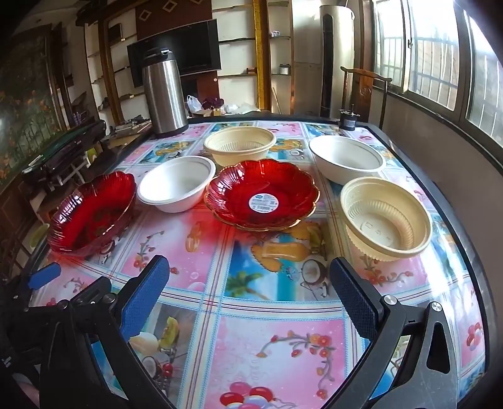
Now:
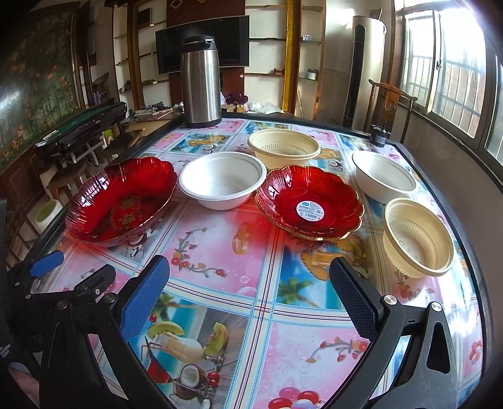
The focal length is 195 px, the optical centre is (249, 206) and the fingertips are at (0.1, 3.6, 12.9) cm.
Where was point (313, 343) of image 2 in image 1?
[263, 337]
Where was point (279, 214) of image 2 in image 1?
[227, 209]
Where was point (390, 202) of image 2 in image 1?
[350, 183]
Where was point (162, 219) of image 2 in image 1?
[127, 227]
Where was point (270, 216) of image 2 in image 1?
[216, 212]
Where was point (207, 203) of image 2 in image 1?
[162, 207]
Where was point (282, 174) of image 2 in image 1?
[235, 170]
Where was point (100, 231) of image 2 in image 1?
[76, 244]
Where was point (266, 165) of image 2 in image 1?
[220, 164]
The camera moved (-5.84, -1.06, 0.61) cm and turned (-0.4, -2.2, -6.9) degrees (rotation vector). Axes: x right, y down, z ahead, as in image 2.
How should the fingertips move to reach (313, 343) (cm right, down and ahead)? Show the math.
Match in image 1: (263, 337)
Lens distortion: too large to triangulate
Estimated depth ≈ 14.8 cm
Right of the camera ≈ 6.3 cm
Down from the camera ≈ 13.5 cm
From the fingertips = (right, down, depth) - fingertips = (6.3, 13.5, 14.8) - (0.1, 3.6, 12.9) = (6.2, 9.9, 1.9) cm
Would closing now pinch that exact spot? no
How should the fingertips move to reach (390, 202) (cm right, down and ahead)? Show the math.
Match in image 1: (350, 183)
Lens distortion: too large to triangulate
Estimated depth ≈ 23.3 cm
Right of the camera ≈ 21.1 cm
Down from the camera ≈ -0.5 cm
From the fingertips = (right, down, depth) - fingertips = (21.1, -0.5, 23.3) - (0.1, 3.6, 12.9) = (21.0, -4.1, 10.4) cm
Would closing now pinch that exact spot? no
